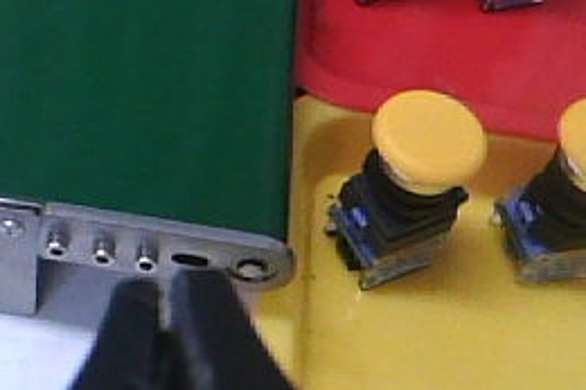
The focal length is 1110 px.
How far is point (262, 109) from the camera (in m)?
0.375
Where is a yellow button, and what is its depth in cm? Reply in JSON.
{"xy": [429, 140], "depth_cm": 36.1}
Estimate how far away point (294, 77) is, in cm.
39.2
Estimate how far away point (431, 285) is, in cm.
41.3
